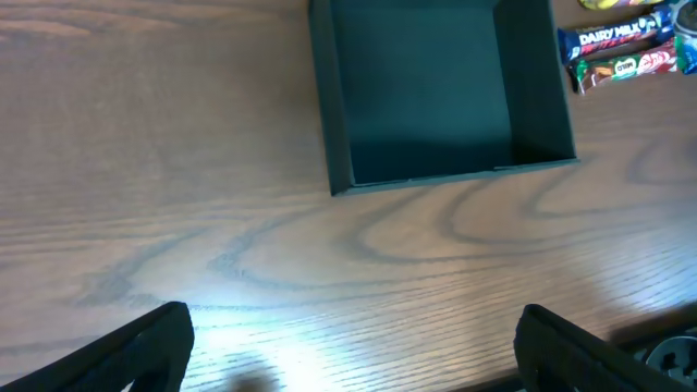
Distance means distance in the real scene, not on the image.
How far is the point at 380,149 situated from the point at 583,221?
238 millimetres

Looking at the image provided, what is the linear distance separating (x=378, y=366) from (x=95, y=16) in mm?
398

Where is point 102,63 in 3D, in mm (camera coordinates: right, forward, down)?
(-212, 299, -114)

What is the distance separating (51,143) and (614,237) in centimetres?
55.4

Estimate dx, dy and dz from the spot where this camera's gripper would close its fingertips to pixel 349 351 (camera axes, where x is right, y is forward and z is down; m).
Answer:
(-0.001, 0.230, 0.108)

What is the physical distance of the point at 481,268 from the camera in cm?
35.4

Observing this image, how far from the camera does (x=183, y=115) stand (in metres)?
0.31

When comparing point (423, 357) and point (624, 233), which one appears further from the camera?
point (624, 233)

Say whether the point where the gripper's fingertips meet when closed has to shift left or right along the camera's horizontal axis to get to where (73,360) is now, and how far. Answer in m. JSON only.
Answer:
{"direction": "left", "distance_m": 0.048}

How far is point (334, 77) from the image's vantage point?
10.67 inches

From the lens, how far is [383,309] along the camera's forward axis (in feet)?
1.09

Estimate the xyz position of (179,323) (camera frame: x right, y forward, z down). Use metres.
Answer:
(-0.044, 0.090, 0.032)

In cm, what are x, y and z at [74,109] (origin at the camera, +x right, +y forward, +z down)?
(-23.1, 29.3, -7.4)

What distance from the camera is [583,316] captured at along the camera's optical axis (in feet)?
1.23

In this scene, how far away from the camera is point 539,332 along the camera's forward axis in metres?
0.08

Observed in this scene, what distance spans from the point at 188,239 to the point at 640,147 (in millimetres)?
490

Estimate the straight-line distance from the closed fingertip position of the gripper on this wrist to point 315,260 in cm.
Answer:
23.2

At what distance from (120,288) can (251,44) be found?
241 millimetres

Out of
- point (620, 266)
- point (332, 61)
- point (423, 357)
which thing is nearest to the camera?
point (332, 61)

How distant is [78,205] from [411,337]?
31.3cm

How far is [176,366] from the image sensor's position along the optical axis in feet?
0.29

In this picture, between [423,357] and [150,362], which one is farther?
[423,357]

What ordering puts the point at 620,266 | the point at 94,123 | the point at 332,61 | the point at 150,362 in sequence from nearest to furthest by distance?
1. the point at 150,362
2. the point at 332,61
3. the point at 94,123
4. the point at 620,266

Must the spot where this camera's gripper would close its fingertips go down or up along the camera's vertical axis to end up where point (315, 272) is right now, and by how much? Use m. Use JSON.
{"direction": "down", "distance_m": 0.035}

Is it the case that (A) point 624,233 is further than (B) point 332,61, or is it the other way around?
(A) point 624,233

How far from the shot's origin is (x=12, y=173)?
28.2cm

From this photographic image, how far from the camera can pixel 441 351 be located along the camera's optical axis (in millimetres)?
342
